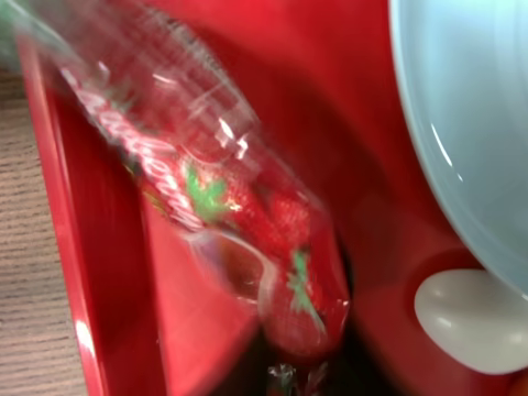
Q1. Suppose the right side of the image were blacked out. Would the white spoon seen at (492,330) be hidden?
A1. Yes

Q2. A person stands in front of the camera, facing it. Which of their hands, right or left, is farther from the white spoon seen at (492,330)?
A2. Right

